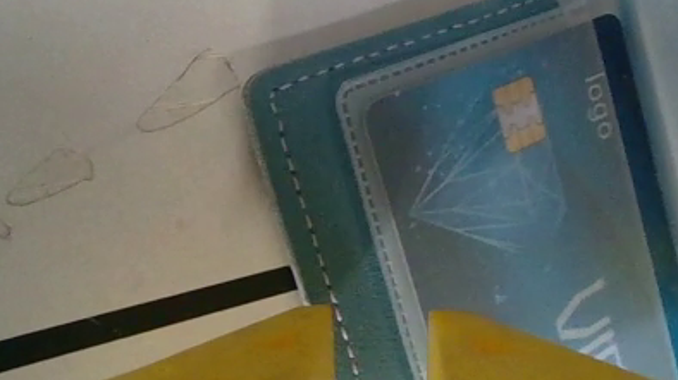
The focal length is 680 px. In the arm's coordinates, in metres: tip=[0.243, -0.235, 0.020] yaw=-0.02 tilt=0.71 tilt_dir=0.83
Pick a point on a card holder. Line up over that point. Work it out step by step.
Card holder: pixel (295, 195)
Going straight down, the gripper lands at: (357, 330)
Gap right in the image ≈ -0.009 m
Gap up in the image ≈ 0.020 m
Image right, in the arm's axes = (cos(yaw), sin(yaw)) = (cos(-0.02), sin(-0.02)) = (1.000, -0.020)
Image up, in the arm's axes = (-sin(yaw), cos(yaw)) = (0.020, 1.000)
Move = gap right · image right + gap up · image up = -0.009 · (1.000, -0.020) + 0.020 · (0.020, 1.000) = (-0.009, 0.020) m
New position = tip + move = (0.243, -0.235) + (-0.009, 0.020) = (0.234, -0.215) m
Length of the move = √((-0.009)² + 0.020²) = 0.022 m
Lined up before moving (within 0.02 m)? 0.022 ≥ 0.02, so no
